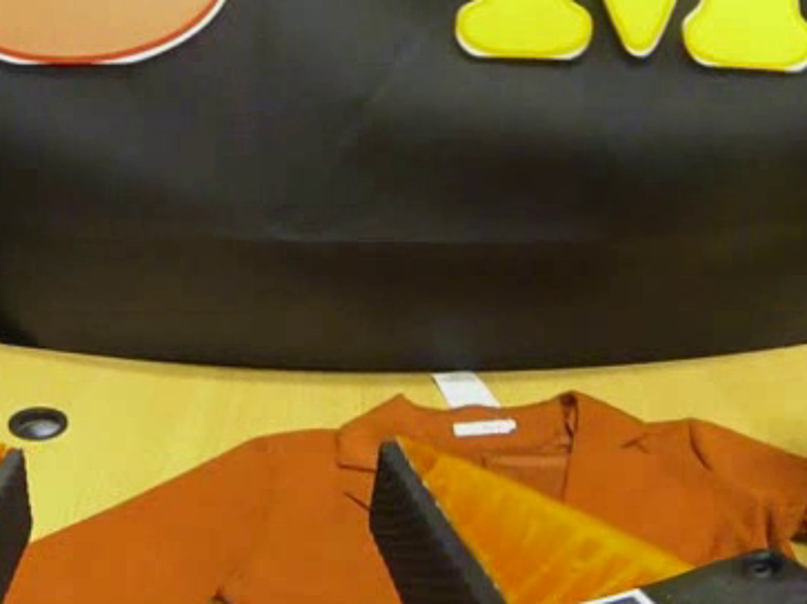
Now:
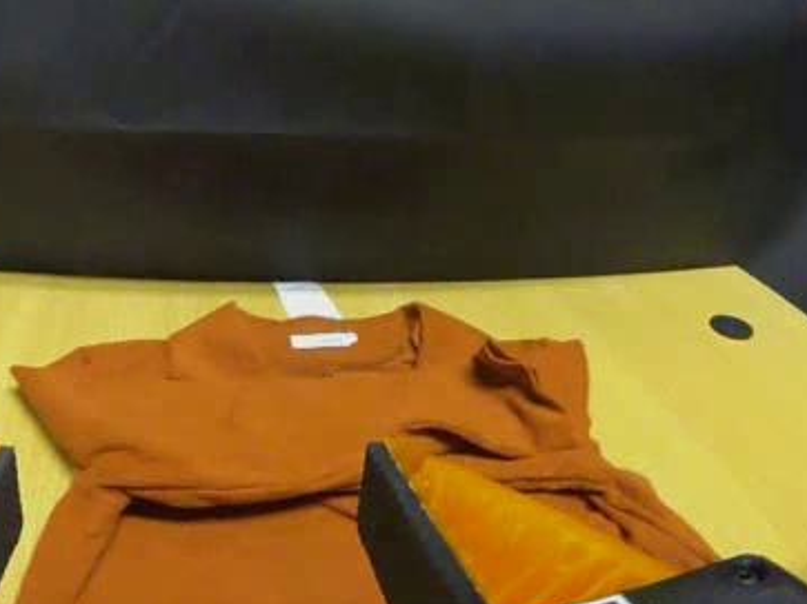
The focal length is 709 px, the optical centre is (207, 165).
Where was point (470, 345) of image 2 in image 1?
[621, 429]
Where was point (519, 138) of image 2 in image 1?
[669, 232]
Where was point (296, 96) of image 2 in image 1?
[463, 202]
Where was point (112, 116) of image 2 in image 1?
[291, 223]
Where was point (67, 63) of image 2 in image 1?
[249, 174]
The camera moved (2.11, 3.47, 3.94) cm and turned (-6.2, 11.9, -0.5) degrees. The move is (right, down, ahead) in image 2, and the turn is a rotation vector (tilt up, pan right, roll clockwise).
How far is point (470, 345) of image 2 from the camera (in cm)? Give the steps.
Same point in image 1: (621, 429)
Lens distortion: too large to triangulate
Depth ≈ 53.5 cm
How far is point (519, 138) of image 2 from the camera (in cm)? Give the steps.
Same point in image 1: (669, 232)
Lens distortion: too large to triangulate
Depth ≈ 57.0 cm
